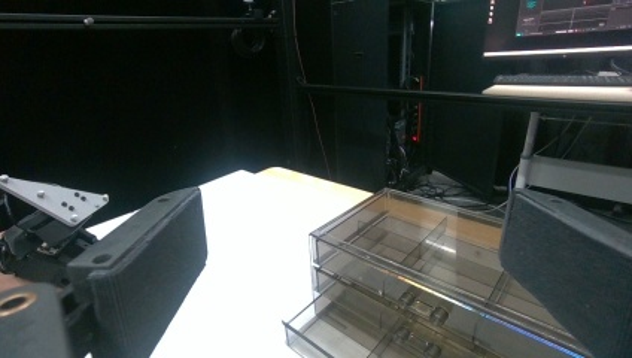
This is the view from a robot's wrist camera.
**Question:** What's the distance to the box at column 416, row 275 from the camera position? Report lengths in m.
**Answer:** ~0.241 metres

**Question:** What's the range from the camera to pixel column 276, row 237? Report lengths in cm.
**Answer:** ~48.0 centimetres

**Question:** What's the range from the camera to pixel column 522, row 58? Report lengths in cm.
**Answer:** ~134.1 centimetres

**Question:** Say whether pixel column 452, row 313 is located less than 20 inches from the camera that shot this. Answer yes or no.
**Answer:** yes

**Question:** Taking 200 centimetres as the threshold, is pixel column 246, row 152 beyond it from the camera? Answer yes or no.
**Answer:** no

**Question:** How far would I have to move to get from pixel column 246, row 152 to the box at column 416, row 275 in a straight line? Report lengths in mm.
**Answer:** ~1292 millimetres

